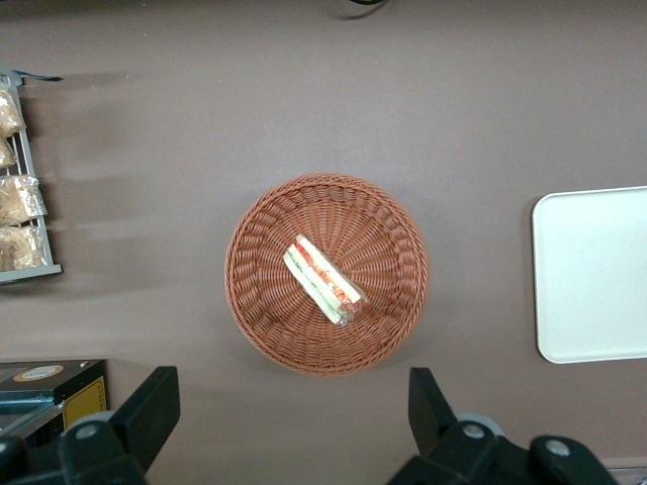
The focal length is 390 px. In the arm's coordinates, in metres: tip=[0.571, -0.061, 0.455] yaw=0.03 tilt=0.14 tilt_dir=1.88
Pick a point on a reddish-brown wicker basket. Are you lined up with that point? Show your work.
Reddish-brown wicker basket: pixel (349, 217)
Going straight down, the gripper lands at: (326, 277)
Gap right in the image ≈ 0.033 m
Gap up in the image ≈ 0.081 m
Image right, in the arm's axes = (cos(yaw), sin(yaw)) = (cos(0.03), sin(0.03)) = (1.000, 0.030)
Image up, in the arm's axes = (-sin(yaw), cos(yaw)) = (-0.030, 1.000)
Move = gap right · image right + gap up · image up = 0.033 · (1.000, 0.030) + 0.081 · (-0.030, 1.000) = (0.031, 0.082) m
New position = tip + move = (0.571, -0.061) + (0.031, 0.082) = (0.602, 0.021) m
Length of the move = √(0.031² + 0.082²) = 0.088 m
Lined up (within 0.02 m)? 0.088 ≥ 0.02, so no
